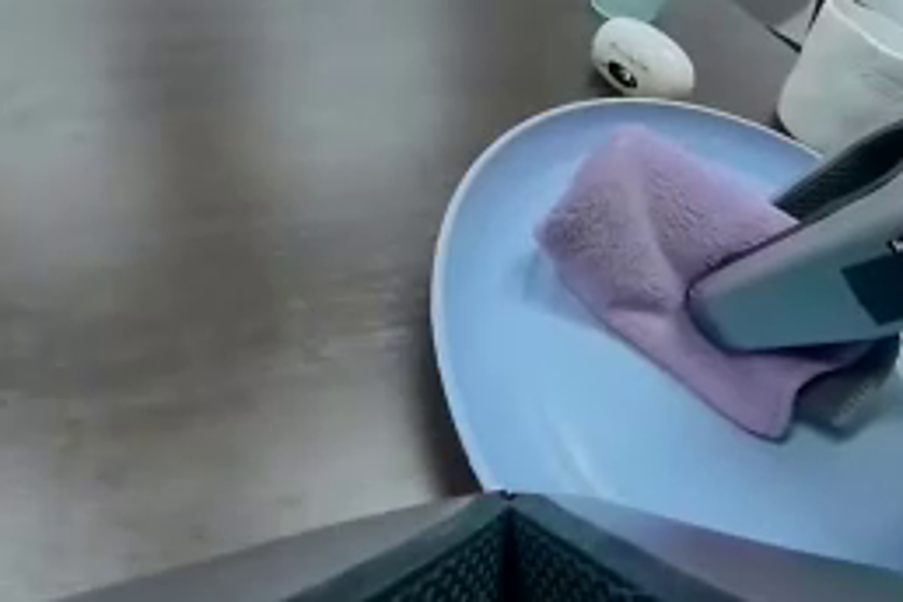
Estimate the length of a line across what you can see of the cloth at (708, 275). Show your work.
Physical size ~ 6.8 cm
Opposite edges: (647, 356), (766, 200)
Size in the image = sqrt((766 - 647)**2 + (356 - 200)**2) = 196 px
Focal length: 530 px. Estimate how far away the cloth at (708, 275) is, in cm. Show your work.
Distance = focal length * physical size / size in the image = 530 * 6.8 / 196 = 18.4 cm
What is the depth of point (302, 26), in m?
0.300
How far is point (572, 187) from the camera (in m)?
0.177
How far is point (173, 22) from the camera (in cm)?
27.8
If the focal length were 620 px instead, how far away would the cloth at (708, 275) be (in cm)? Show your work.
Distance = focal length * physical size / size in the image = 620 * 6.8 / 196 = 21.5 cm
